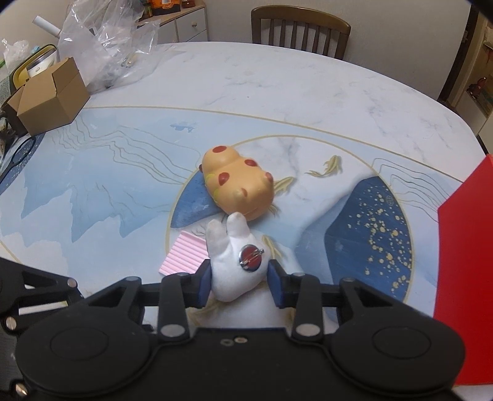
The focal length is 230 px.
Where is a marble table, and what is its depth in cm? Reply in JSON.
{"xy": [308, 98], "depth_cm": 30.7}
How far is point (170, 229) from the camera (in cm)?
20.5
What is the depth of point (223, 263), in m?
0.124
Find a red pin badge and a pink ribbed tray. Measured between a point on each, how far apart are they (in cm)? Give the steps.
Red pin badge: at (250, 257), depth ≈ 12.4 cm
Pink ribbed tray: at (184, 254), depth ≈ 18.8 cm
Offset in the image plane ≈ 5.4 cm
Depth offset = 18.8 - 12.4 = 6.4 cm
Total distance = sqrt(offset in the image plane^2 + depth offset^2) = sqrt(5.4^2 + 6.4^2) = 8.4 cm
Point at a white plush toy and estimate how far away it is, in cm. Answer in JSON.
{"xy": [234, 268], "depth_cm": 12.4}
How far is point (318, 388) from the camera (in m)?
0.037
